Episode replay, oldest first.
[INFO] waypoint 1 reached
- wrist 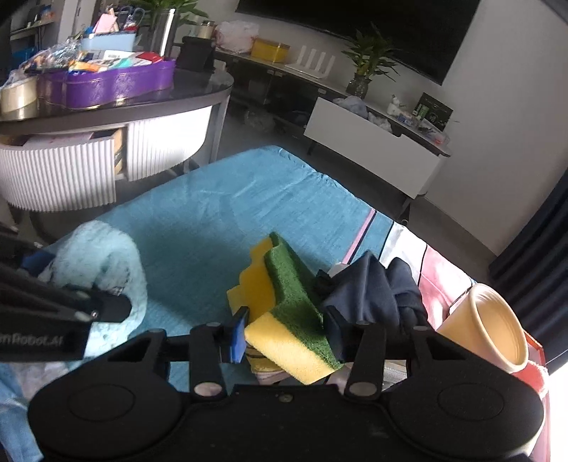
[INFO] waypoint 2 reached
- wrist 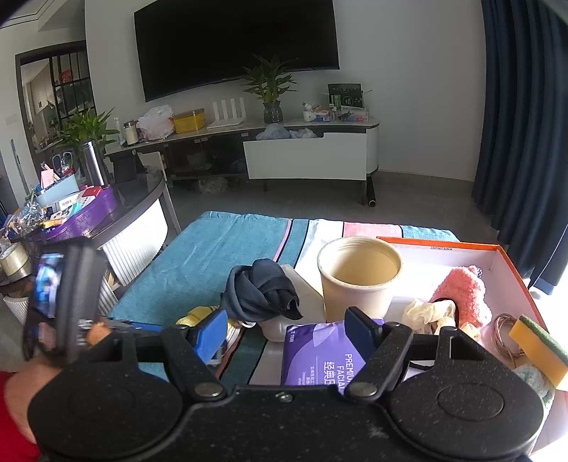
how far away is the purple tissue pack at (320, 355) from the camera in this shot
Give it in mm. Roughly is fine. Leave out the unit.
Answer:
207
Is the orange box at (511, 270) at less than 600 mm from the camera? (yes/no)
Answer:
Yes.
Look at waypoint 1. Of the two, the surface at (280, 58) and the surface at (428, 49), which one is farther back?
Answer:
surface at (280, 58)
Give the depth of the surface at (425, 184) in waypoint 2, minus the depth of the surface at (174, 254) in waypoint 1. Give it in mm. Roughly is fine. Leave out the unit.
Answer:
1242
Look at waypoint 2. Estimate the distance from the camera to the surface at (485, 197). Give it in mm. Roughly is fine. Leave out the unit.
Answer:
1137
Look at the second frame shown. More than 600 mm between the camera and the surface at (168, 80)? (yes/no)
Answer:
Yes.
